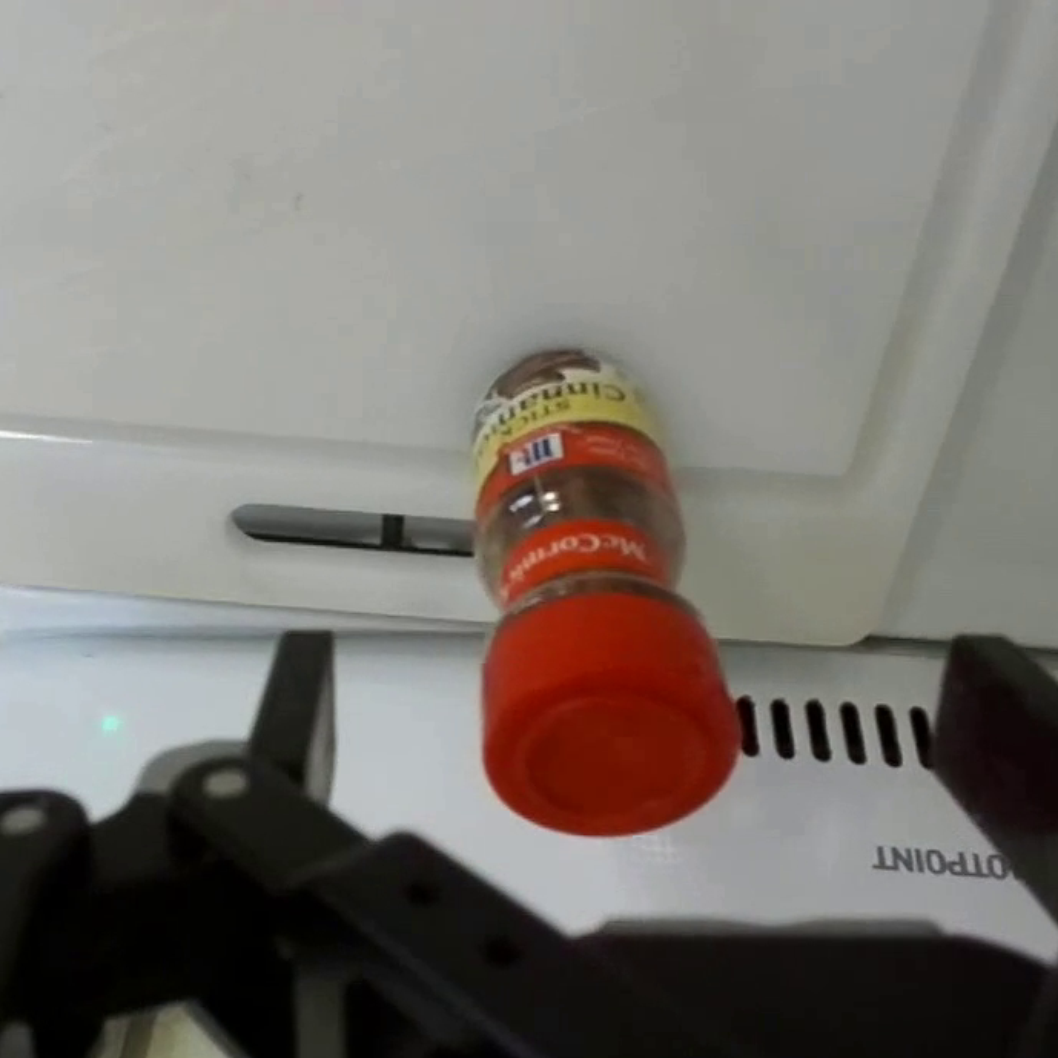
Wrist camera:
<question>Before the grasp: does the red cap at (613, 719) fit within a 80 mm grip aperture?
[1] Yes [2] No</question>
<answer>1</answer>
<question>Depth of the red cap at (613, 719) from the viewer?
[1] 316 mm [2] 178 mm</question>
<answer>2</answer>
